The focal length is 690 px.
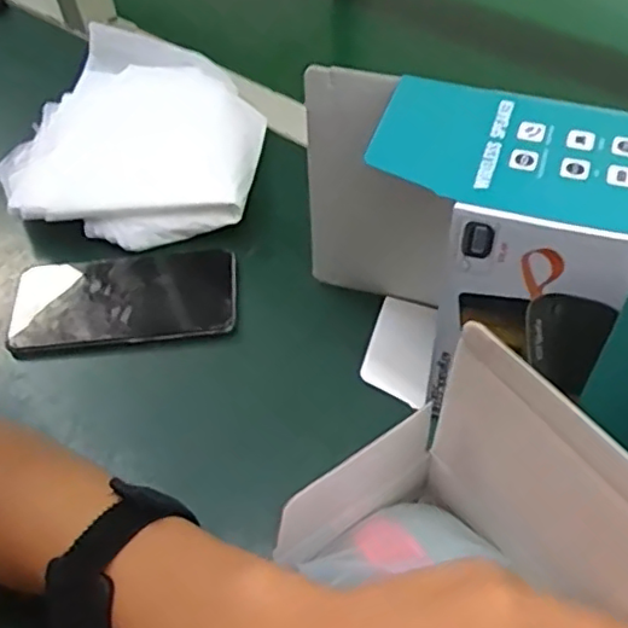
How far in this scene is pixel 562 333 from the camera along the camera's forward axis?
32.9cm

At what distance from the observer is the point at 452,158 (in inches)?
11.98

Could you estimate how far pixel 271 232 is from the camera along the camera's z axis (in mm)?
527

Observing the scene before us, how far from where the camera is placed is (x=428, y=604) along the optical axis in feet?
0.684

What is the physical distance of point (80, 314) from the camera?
0.482m

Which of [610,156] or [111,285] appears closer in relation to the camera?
[610,156]

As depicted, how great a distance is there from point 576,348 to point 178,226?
303 mm

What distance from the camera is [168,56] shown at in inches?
23.79

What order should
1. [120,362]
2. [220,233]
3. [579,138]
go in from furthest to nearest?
[220,233] > [120,362] > [579,138]

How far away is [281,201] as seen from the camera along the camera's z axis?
55.3cm

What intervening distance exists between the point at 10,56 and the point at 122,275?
38.8 centimetres

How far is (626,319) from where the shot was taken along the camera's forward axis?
290 millimetres

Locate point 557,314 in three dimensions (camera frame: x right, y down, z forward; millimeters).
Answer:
(112, 0, 319)

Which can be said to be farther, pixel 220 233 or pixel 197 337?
pixel 220 233

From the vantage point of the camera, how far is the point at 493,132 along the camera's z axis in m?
0.316

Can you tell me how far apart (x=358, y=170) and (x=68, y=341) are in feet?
0.758

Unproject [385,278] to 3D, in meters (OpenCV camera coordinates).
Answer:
(0.049, -0.024, 0.472)

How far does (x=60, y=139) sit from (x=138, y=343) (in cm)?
21.0

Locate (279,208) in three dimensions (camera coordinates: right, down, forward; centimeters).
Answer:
(-2.7, -8.4, 54.7)

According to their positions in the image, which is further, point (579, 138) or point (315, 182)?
point (315, 182)

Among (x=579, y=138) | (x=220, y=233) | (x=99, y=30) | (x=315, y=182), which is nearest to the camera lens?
(x=579, y=138)

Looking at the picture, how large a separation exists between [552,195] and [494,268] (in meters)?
0.040

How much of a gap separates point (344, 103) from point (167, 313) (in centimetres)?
19.2
